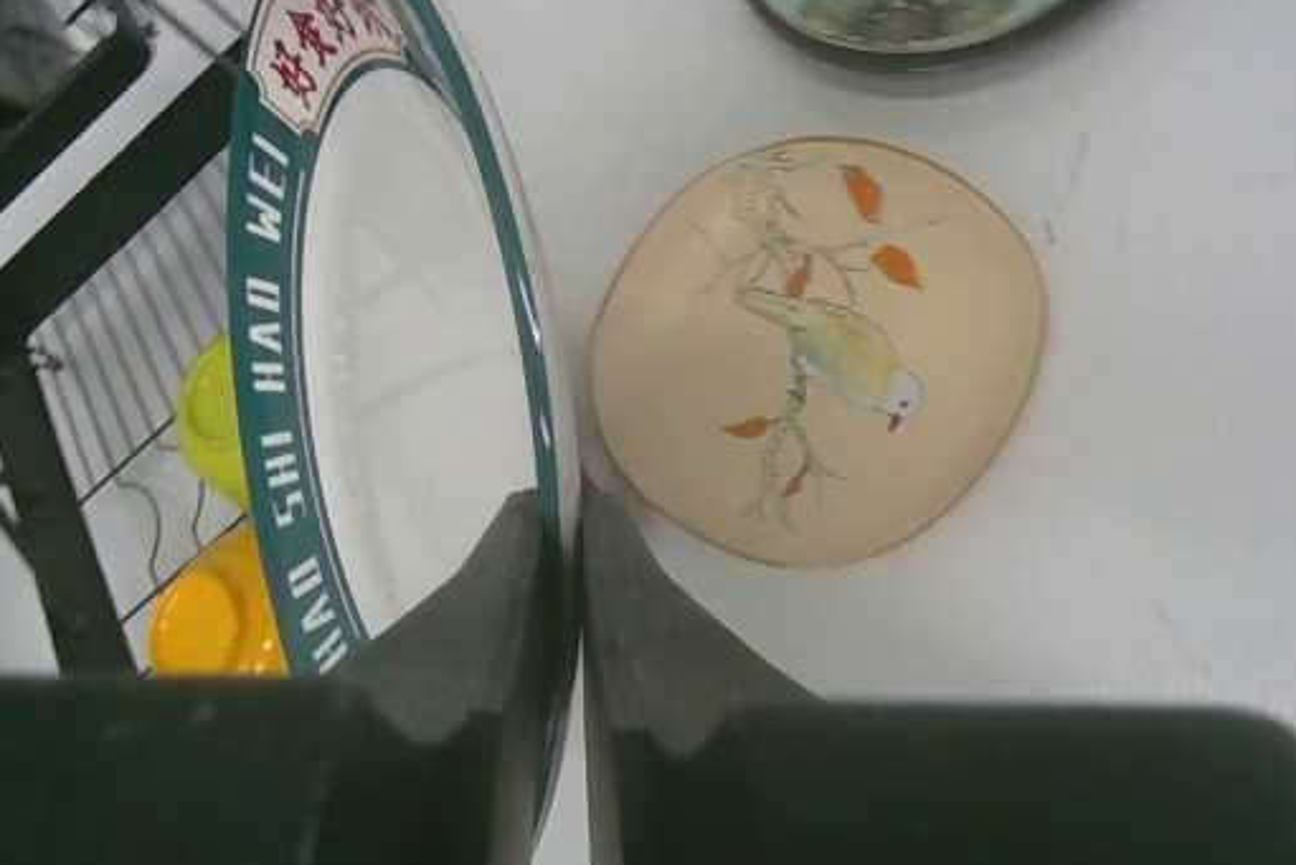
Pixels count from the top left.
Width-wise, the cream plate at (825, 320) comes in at 194 mm.
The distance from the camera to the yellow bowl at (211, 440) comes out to 515 mm.
